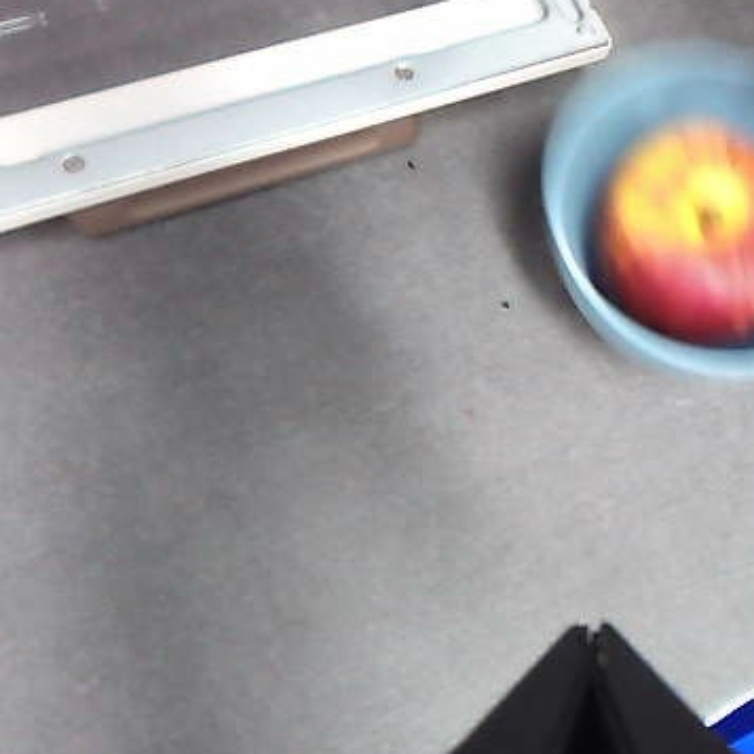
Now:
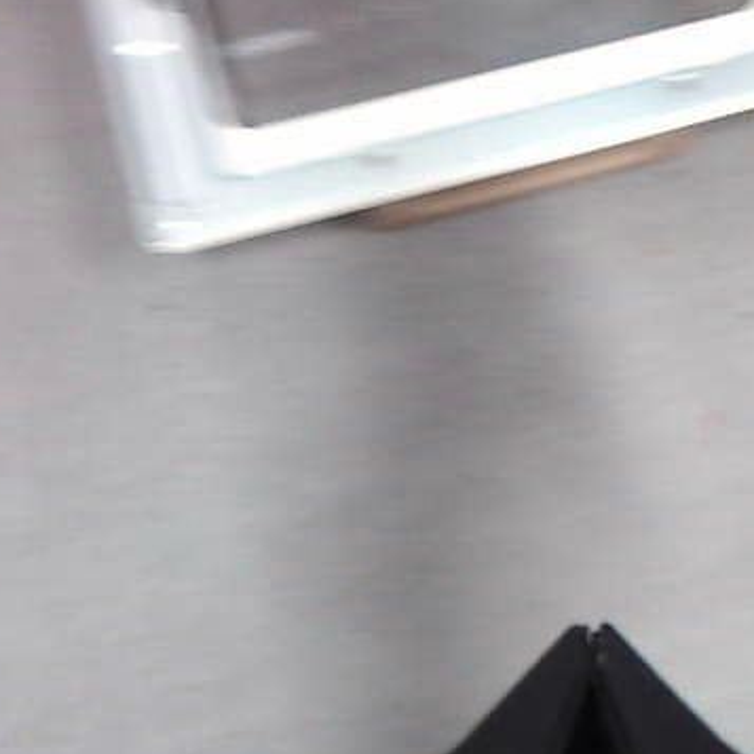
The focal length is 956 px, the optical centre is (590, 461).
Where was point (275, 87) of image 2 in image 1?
out of view
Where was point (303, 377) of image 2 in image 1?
[15, 405]
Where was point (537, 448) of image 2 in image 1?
[292, 457]
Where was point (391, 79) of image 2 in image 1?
[87, 76]
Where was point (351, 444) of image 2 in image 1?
[81, 473]
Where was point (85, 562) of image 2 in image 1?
out of view
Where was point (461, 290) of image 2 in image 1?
[190, 298]
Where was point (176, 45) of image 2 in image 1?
out of view
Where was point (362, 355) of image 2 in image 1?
[83, 376]
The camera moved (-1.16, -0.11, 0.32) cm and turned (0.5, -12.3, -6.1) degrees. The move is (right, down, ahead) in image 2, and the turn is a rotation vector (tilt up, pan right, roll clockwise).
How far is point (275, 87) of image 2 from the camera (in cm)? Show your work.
In image 1: out of view, so can't triangulate
Estimated depth ~ 41.5 cm
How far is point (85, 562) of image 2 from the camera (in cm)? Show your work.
In image 1: out of view, so can't triangulate
Estimated depth ~ 36.1 cm
